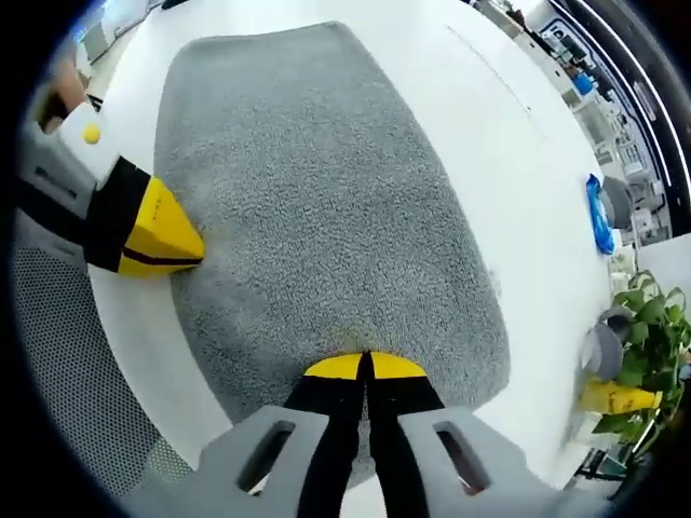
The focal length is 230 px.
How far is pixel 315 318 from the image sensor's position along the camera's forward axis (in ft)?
0.367

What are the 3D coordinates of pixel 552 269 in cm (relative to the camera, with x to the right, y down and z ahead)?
(21.9, 2.0, 18.8)

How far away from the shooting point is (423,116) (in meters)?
0.165

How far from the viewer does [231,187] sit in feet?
0.361

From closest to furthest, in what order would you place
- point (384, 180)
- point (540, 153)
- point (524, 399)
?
point (384, 180)
point (524, 399)
point (540, 153)

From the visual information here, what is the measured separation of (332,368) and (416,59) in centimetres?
29.4

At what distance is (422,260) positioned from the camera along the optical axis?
0.128m

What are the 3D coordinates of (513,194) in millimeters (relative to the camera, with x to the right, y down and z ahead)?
(153, -56, 182)

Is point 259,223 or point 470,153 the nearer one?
point 259,223

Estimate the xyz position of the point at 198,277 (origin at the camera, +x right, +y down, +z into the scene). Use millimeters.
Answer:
(-87, 14, 102)

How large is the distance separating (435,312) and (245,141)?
15.2cm

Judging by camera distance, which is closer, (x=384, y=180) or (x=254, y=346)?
(x=254, y=346)

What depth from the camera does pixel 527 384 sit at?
0.513 feet

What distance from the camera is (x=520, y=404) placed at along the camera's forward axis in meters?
0.151

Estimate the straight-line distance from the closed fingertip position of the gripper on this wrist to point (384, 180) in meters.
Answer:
0.098

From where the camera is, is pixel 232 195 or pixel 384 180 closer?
pixel 232 195

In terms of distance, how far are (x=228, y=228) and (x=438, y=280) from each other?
12.2cm

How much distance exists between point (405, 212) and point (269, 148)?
0.090 meters

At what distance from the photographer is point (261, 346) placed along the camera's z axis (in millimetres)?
101

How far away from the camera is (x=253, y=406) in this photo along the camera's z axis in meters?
0.096

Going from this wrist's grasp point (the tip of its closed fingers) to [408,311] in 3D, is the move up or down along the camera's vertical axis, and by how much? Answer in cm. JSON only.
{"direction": "up", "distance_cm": 2.3}

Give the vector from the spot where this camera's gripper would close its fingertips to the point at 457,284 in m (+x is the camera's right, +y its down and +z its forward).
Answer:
(0.048, -0.036, 0.000)

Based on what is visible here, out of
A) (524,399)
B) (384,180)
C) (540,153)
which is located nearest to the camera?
(384,180)

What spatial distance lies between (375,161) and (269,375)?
13.7 centimetres

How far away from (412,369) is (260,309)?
79 mm

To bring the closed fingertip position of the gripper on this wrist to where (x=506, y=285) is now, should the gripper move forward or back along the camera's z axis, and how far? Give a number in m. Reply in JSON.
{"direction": "forward", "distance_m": 0.033}

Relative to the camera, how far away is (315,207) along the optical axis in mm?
121
